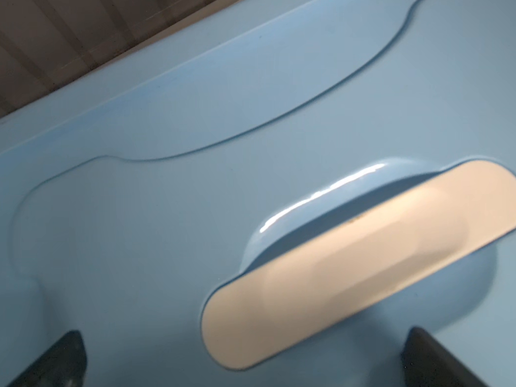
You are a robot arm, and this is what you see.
After a 14 mm push forward along its pointing axis, is the end effector still shy of the white oblong handle near (454, 213)? (Y/N)
Y
lateral delta fingertips to the pale blue plastic box lid
A rough figure will do. Use a full sentence.
Seen from the wrist camera, the pale blue plastic box lid is offset from the fingertips by 98 mm right.
what is distance of the pale blue plastic box lid to the camera
A rough figure will do. Use a full sentence.
As far as I can tell, the pale blue plastic box lid is 134 mm from the camera.
Looking down from my wrist, is the white oblong handle near (454, 213) off to my left? (Y/N)
N
